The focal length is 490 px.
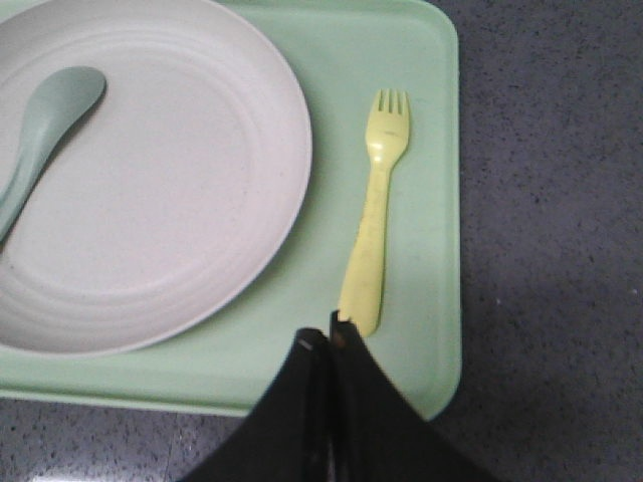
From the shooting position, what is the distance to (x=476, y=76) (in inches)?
12.79

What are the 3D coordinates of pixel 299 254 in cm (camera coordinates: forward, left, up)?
(28.1, 1.0, -1.4)

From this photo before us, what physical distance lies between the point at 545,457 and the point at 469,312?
0.252ft

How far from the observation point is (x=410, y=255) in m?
0.280

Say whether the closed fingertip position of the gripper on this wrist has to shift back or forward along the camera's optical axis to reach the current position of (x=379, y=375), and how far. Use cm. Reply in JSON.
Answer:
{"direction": "back", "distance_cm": 2.7}

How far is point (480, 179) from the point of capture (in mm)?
299

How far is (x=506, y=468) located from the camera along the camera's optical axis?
24.3cm

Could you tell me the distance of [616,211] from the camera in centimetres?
29.0

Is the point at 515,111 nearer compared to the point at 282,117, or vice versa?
the point at 282,117

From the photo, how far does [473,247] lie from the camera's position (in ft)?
0.930

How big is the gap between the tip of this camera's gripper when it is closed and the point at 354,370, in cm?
2.7

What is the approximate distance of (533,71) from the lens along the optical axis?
1.068ft

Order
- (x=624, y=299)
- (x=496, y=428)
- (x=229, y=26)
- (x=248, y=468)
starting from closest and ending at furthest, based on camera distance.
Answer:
1. (x=248, y=468)
2. (x=496, y=428)
3. (x=624, y=299)
4. (x=229, y=26)

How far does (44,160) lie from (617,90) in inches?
13.99

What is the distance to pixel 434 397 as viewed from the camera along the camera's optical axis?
0.245 m

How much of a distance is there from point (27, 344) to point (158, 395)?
0.066m

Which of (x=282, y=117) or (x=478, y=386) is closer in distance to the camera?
(x=478, y=386)

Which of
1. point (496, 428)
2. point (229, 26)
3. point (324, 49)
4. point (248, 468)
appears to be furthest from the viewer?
point (324, 49)

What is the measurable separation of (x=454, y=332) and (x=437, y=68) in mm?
170

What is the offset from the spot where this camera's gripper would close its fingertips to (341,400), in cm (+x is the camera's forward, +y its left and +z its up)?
(-2.9, -0.1, 0.2)

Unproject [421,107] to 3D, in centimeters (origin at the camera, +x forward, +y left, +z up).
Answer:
(31.3, -6.5, 7.7)

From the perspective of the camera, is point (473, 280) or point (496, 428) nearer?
point (496, 428)

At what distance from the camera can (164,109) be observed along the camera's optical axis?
1.015 feet

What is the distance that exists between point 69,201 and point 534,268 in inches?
10.54

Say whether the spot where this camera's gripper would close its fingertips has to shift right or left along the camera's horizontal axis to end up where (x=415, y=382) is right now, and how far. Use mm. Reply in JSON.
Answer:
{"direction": "right", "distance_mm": 47}

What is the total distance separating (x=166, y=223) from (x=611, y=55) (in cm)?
30.5

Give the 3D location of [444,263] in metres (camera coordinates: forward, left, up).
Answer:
(0.275, -0.070, -0.019)
